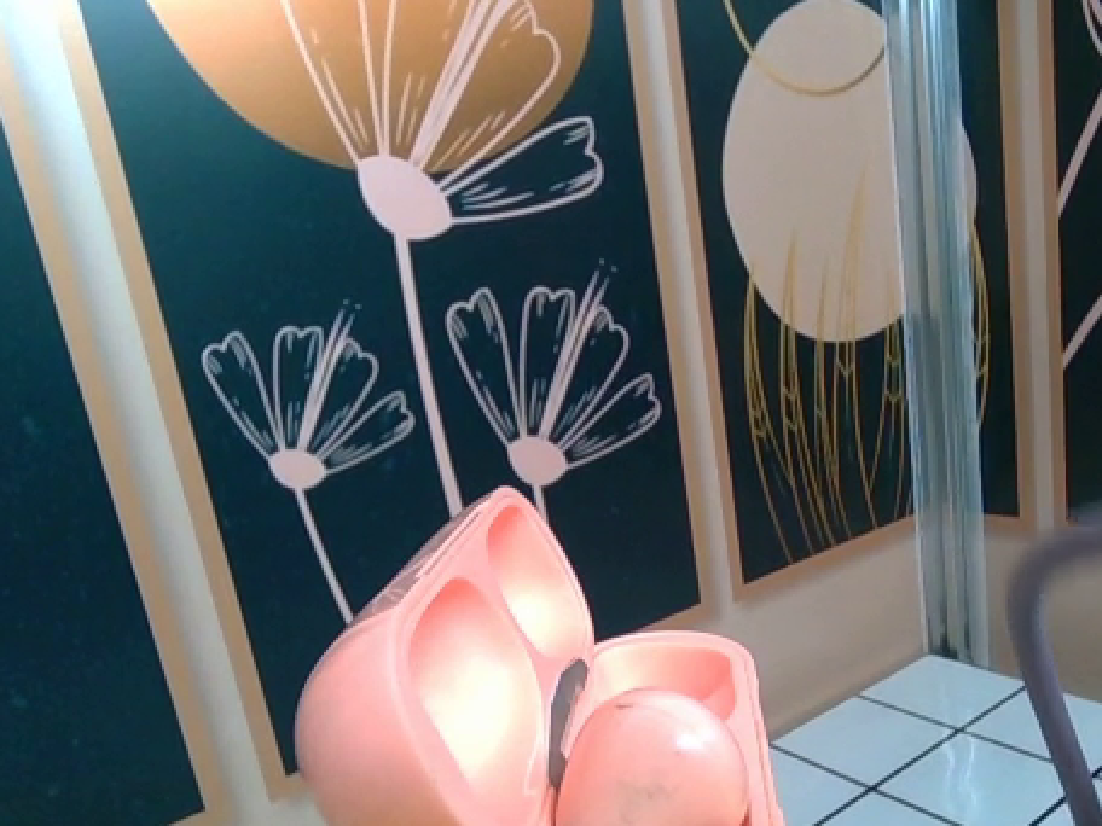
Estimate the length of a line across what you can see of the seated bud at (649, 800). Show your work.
Physical size ≈ 1.5 cm
Endpoints: (559, 800), (745, 800)
Apparent size = 745 − 559 = 186 px
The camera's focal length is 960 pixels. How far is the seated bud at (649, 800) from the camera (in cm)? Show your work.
Depth = focal length × physical size / apparent size = 960 × 1.5 / 186 = 7.7 cm
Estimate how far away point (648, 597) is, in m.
0.67
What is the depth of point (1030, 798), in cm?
60.3
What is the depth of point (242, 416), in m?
0.49
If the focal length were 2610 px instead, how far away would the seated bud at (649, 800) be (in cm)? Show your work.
Depth = focal length × physical size / apparent size = 2610 × 1.5 / 186 = 21.0 cm
